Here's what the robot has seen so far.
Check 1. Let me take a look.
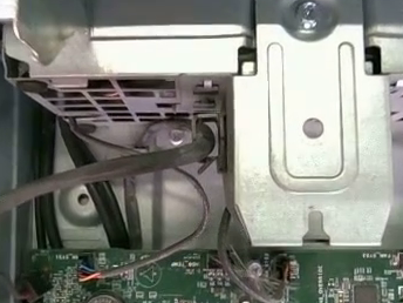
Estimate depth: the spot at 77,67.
0.15m.
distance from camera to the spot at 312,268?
Depth: 0.22m.
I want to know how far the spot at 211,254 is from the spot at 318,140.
Around 0.10m.
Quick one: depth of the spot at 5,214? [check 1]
I'd estimate 0.20m.
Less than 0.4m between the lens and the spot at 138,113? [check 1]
yep
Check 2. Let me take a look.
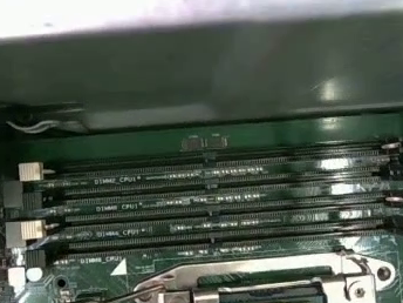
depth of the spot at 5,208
Its depth is about 0.17m.
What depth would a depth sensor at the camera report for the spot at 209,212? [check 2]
It's 0.18m away.
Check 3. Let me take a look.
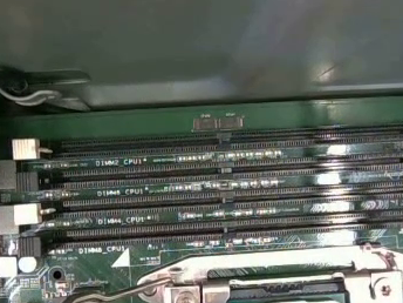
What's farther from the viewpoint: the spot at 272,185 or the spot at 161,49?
The spot at 272,185 lies farther out.
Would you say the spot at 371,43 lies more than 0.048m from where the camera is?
yep
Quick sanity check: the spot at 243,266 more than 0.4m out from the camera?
nope
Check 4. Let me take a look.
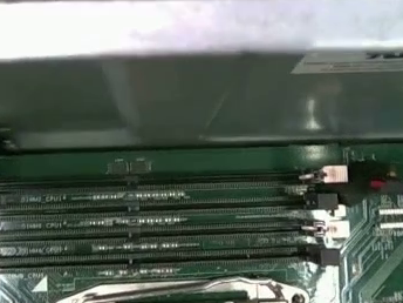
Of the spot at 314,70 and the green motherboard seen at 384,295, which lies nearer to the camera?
The spot at 314,70 is nearer the lens.
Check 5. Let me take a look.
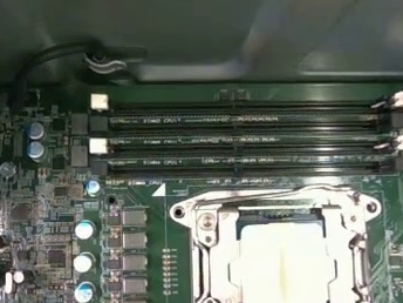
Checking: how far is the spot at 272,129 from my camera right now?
Approximately 0.23m.
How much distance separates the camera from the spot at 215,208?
The camera is 0.22m from the spot at 215,208.
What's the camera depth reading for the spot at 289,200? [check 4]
The spot at 289,200 sits about 0.19m away.
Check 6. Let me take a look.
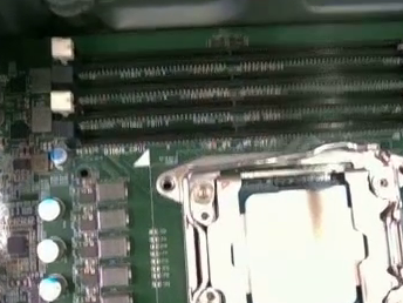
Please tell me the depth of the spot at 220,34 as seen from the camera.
It's 0.19m away.
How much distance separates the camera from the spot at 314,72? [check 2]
0.12m.
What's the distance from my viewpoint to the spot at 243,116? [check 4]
It's roughly 0.14m from the lens.
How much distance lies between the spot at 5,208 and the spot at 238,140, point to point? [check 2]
Straight line: 0.09m.
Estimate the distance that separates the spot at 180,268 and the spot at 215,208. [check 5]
My estimate is 0.03m.
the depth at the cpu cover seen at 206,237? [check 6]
Depth: 0.17m.
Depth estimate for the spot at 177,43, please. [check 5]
Looks like 0.19m.
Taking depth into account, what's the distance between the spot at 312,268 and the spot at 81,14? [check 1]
approx 0.15m
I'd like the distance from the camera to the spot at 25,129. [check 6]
Maybe 0.18m.
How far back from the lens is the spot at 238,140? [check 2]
Around 0.18m.
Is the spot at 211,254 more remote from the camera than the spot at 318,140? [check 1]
yep
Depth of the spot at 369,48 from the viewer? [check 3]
Roughly 0.12m from the viewpoint.
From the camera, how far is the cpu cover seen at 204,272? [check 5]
Estimated at 0.21m.
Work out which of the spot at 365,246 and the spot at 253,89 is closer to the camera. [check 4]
I'd say the spot at 253,89.
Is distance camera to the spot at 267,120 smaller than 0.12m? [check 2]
nope
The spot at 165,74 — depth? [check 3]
The camera is 0.14m from the spot at 165,74.
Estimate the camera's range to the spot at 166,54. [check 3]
Its depth is about 0.12m.
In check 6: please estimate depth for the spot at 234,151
The depth is 0.18m.
